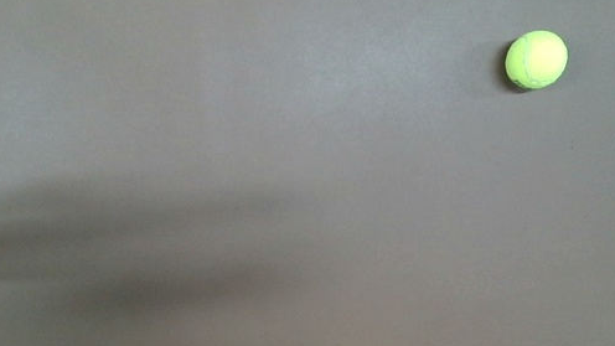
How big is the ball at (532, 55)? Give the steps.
Physical size ≈ 6.5 cm
Edges: (516, 39), (556, 79)
Apparent size = √((556 - 516)² + (79 - 39)²) = 57 px
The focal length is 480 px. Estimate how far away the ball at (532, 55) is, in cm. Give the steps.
Distance = focal length × physical size / apparent size = 480 × 6.5 / 57 = 54.7 cm
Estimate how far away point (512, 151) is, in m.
0.619
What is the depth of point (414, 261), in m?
0.649
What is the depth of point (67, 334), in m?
0.671
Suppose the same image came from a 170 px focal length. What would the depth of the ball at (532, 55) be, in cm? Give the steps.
Distance = focal length × physical size / apparent size = 170 × 6.5 / 57 = 19.4 cm
